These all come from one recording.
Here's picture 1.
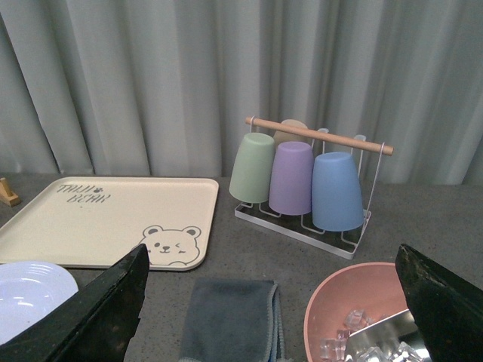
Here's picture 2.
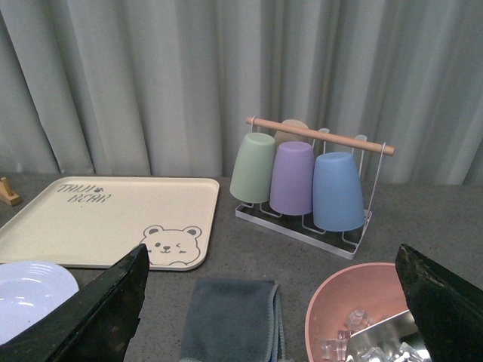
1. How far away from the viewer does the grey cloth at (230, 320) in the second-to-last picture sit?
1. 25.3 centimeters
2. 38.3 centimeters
2. 38.3 centimeters
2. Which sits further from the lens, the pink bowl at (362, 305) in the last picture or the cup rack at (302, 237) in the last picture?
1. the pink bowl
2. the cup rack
2. the cup rack
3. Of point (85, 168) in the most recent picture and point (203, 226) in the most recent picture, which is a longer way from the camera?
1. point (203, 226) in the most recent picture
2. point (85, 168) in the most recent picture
2. point (85, 168) in the most recent picture
